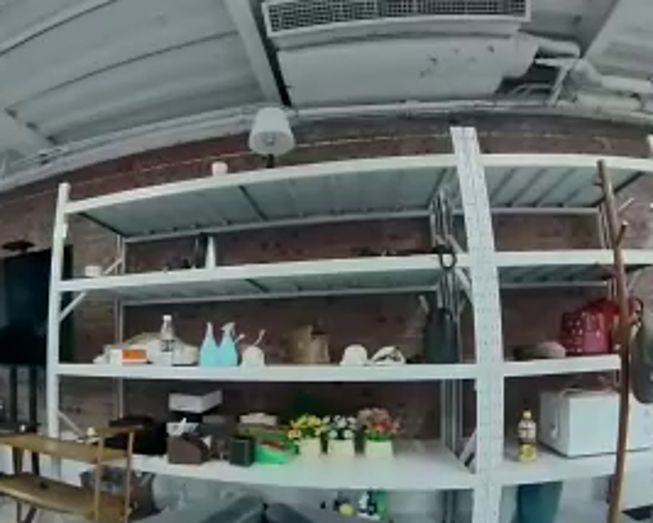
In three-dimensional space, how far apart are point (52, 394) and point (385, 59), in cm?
242.4
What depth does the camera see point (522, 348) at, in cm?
144.0
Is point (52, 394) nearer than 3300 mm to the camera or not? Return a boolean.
true
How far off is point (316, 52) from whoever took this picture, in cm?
181.8
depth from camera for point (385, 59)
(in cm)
189.6
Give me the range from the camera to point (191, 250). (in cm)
223.5
